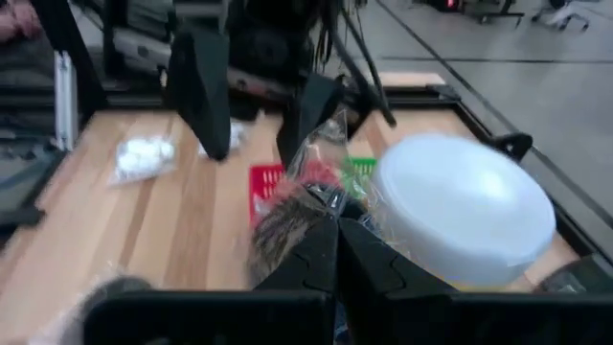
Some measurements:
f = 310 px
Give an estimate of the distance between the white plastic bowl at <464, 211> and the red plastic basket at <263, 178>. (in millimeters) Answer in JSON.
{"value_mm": 285}

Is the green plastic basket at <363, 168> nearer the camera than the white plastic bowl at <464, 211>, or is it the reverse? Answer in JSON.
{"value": "white plastic bowl"}

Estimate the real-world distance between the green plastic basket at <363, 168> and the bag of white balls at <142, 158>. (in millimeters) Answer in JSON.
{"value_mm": 328}

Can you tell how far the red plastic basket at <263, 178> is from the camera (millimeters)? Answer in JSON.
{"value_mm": 417}

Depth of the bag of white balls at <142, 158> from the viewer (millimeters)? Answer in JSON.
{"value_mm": 462}

